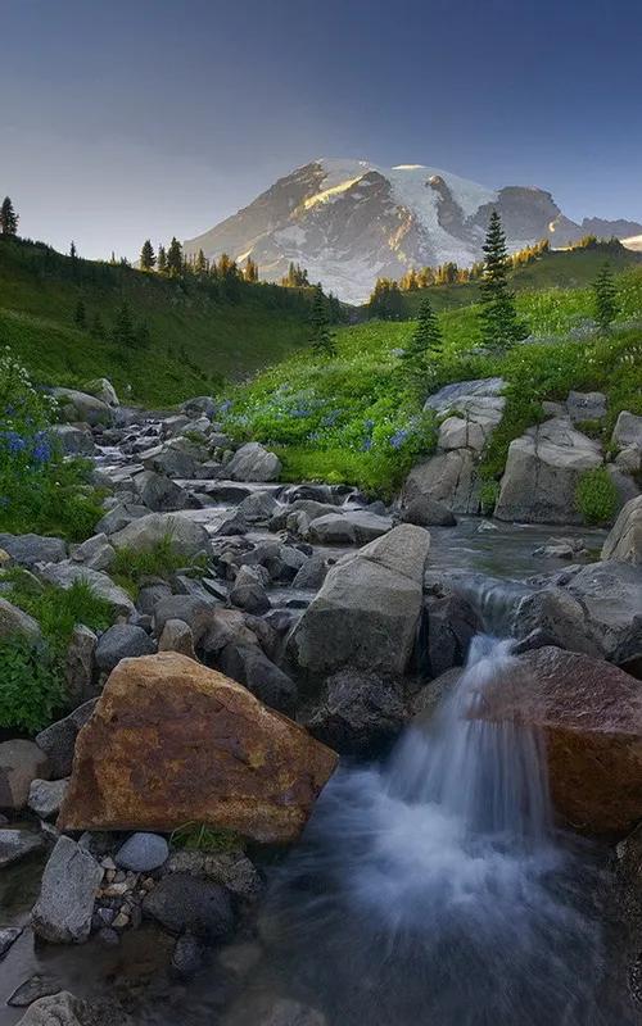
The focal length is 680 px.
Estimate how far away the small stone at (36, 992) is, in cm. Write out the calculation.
Opposite edges: (6, 1004), (56, 980)
Physical span ≈ 37.5 cm
Apparent span = sqrt((56 - 6)^2 + (1004 - 980)^2) = 55 px
Depth = focal length * physical span / apparent span = 680 * 37.5 / 55 = 463.6 cm
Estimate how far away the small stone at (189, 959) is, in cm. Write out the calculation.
Opposite edges: (187, 933), (187, 978)
Physical span ≈ 33.5 cm
Apparent span = 978 - 933 = 45 px
Depth = focal length * physical span / apparent span = 680 * 33.5 / 45 = 506.2 cm
